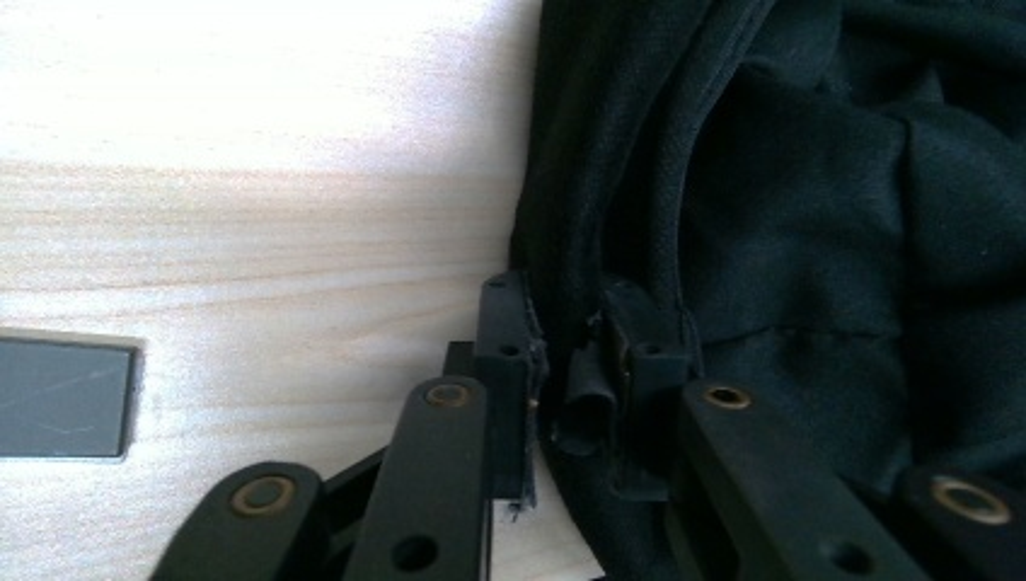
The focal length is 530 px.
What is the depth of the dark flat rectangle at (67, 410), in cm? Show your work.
True size ~ 2.1 cm
Endpoints: (67, 344), (67, 456)
Size in pixels = 456 - 344 = 112 px
Depth = focal length * true size / size in pixels = 530 * 2.1 / 112 = 9.9 cm
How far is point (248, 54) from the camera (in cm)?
10.0
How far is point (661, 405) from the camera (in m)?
0.08
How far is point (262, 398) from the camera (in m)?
0.11
